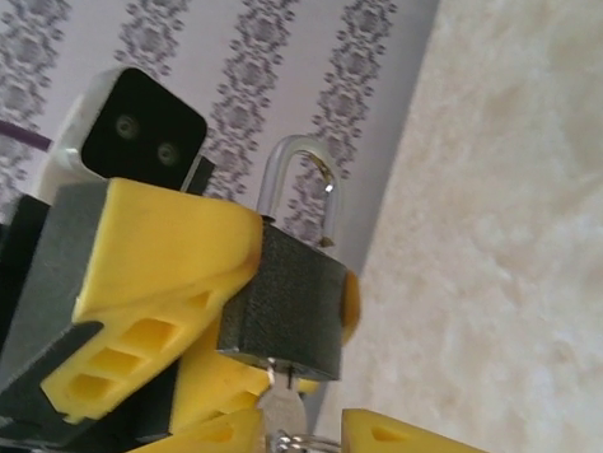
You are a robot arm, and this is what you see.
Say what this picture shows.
A gripper with yellow fingers holds a dark padlock that has a key in it, while the tips of another yellow gripper show at the bottom edge.

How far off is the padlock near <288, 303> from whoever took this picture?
Roughly 10.5 cm.

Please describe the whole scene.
A yellow-fingered gripper with a camera-like device behind it holds a dark padlock with a key in its underside. Two more yellow fingertips reach in from the bottom edge near the key and its ring. Behind them are a pale surface with a dark ornate pattern in stripes and a mottled beige surface on the right.

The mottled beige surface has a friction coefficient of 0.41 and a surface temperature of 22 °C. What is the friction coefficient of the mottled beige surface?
Its friction coefficient is 0.41.

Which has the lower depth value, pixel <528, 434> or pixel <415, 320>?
The nearer one is pixel <528, 434>.

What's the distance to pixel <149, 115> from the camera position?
I'd estimate 18.2 cm.

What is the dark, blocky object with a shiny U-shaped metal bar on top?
A padlock

